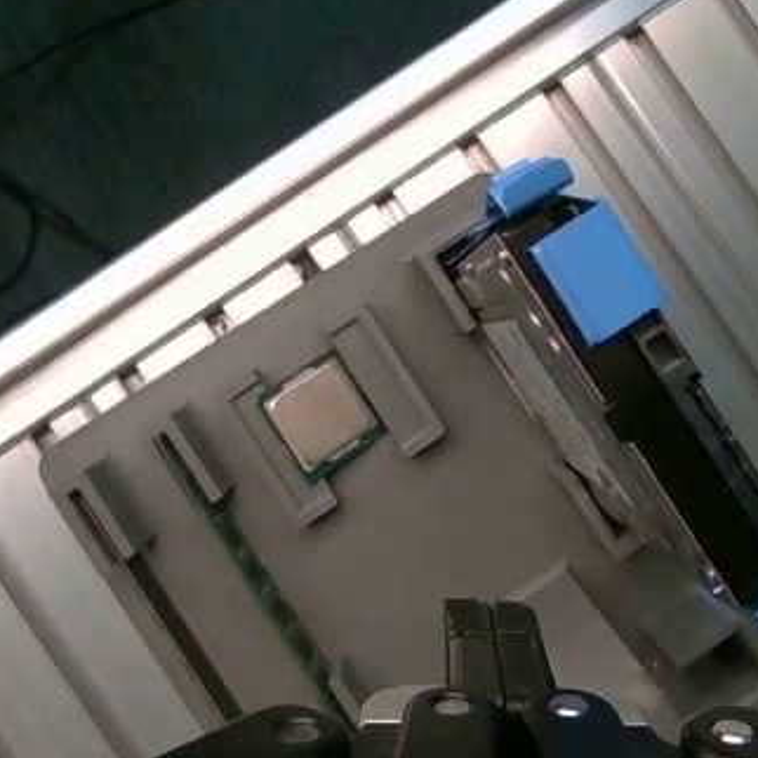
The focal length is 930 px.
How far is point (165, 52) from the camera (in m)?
1.191
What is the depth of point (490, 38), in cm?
36.7
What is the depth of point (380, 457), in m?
0.351
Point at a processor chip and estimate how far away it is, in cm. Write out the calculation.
Location: (318, 410)
Edges: (294, 374), (347, 456)
Size in the image = sqrt((347 - 294)**2 + (456 - 374)**2) = 98 px
Physical size ~ 3.6 cm
Depth = focal length * physical size / size in the image = 930 * 3.6 / 98 = 34.2 cm
